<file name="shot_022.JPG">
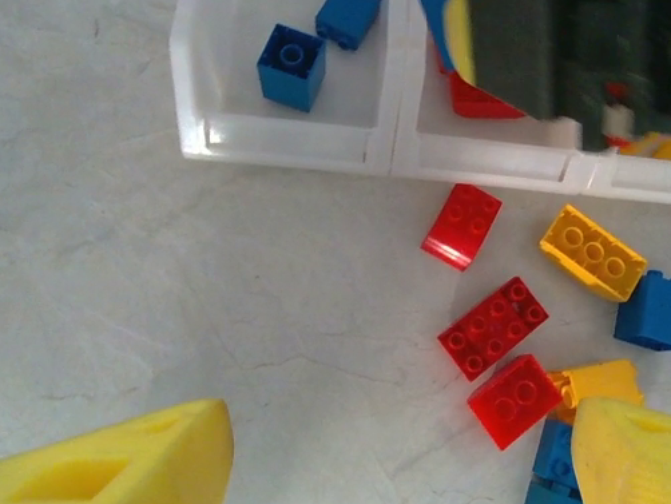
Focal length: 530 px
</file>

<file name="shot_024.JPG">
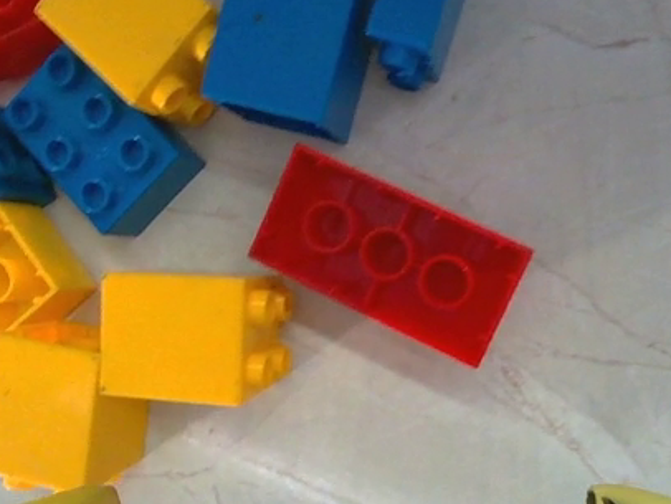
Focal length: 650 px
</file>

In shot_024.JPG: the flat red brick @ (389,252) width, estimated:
3cm
